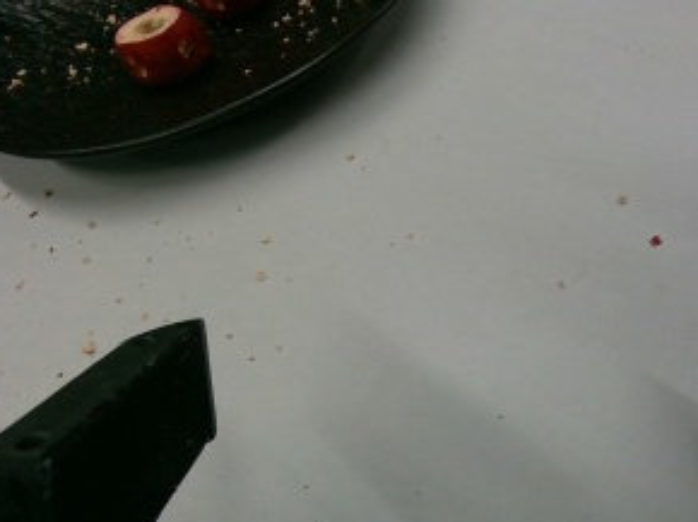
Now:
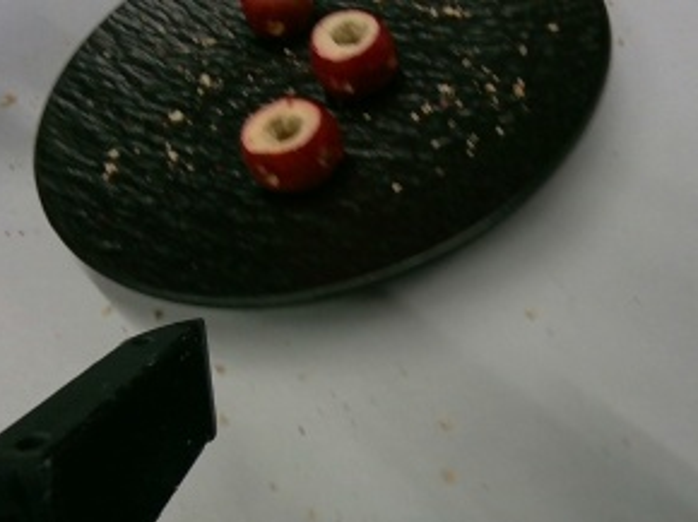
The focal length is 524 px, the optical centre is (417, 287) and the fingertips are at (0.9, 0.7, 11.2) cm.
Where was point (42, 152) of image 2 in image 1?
out of view
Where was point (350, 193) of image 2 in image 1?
[211, 81]
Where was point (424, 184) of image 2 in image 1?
[268, 66]
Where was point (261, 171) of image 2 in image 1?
[132, 64]
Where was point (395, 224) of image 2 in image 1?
[240, 94]
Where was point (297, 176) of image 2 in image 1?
[161, 66]
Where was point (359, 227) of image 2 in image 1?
[212, 101]
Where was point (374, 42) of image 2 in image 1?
out of view
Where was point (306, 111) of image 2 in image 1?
[169, 13]
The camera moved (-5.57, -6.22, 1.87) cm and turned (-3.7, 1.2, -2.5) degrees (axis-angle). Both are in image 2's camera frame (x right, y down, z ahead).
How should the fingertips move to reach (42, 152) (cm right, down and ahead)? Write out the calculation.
Match in image 1: out of view, so can't triangulate
Depth ≈ 18.5 cm
Right of the camera ≈ -13.4 cm
Down from the camera ≈ -4.8 cm
From the fingertips = (right, down, depth) − fingertips = (-13.4, -4.8, 18.5) − (0.9, 0.7, 11.2) = (-14.3, -5.5, 7.3) cm
Between the fingers? no
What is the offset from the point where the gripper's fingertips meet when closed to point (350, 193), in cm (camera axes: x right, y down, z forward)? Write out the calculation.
Match in image 1: (211, 81)
Lens distortion: small
Without the rotation = (211, 81) rotated by (3.7, -1.2, 2.5) degrees = (202, 29)
Shift in y = 29 − 193 = -164 px
Pixels from centre = 29 − 287 = -258 px
Depth = (focal length × move down − pixels from centre × move ahead) ÷ shift = (524 × (-6.22) − (-258) × 1.87) ÷ (-164) = (-3259.28 − (-482.46)) ÷ (-164) = -2776.82 ÷ (-164) = 16.9 cm
Right of the camera = (x − centre x) × depth ÷ focal length = (350 − 417) × 16.9 ÷ 524 = -2.2 cm
Down from the camera = (y − centre y) × depth ÷ focal length = (193 − 287) × 16.9 ÷ 524 = -3.0 cm
From the fingertips = (right, down, depth) − fingertips = (-2.2, -3.0, 16.9) − (0.9, 0.7, 11.2) = (-3.1, -3.7, 5.7) cm
Between the fingers? no
